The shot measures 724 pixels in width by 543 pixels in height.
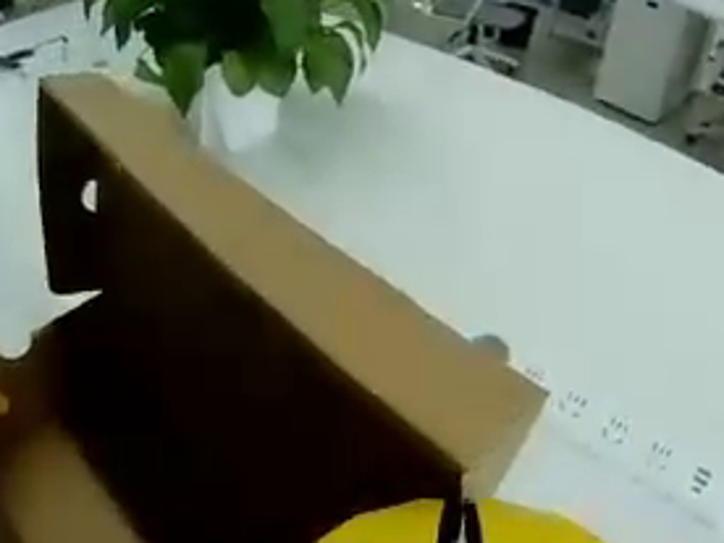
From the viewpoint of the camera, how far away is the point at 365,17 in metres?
0.65

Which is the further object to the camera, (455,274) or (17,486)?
(455,274)

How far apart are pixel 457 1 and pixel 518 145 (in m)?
2.37

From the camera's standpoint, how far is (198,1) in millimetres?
527

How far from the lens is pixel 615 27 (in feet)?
8.43

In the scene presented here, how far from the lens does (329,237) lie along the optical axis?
0.57m

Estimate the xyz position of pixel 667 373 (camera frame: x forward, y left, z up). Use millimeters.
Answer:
(437, -272, -95)

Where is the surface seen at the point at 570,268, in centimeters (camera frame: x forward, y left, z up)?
(54.7, -21.7, 0.2)

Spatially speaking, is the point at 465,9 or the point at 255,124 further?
the point at 465,9

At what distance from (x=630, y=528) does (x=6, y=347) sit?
54.0 cm

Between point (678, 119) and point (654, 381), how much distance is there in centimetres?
297.2

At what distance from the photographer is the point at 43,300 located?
48.2 centimetres

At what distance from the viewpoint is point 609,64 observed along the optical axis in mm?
2694

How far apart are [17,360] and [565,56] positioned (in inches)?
153.49

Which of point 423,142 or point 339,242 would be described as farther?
point 423,142

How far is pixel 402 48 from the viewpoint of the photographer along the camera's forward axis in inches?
42.05

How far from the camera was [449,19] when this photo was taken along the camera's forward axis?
8.806 feet

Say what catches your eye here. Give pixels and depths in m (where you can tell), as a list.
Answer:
- potted plant (242, 6): 0.540 m
- shoe box (247, 400)
- power strip (646, 447): 0.380 m
